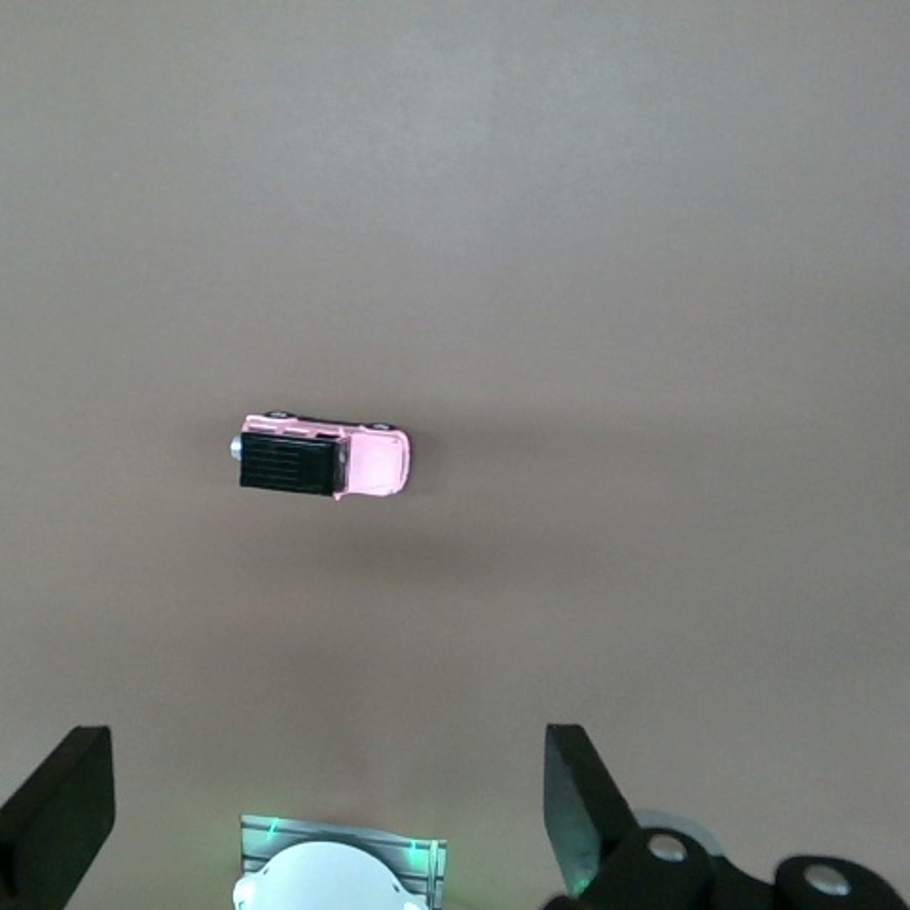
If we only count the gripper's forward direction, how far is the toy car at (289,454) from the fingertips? 0.371 metres along the approach axis.
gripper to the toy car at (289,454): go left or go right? Pretty sure it's left.
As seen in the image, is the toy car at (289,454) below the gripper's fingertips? No.
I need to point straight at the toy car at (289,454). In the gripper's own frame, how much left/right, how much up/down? Go 0.054 metres left and 0.037 metres up.
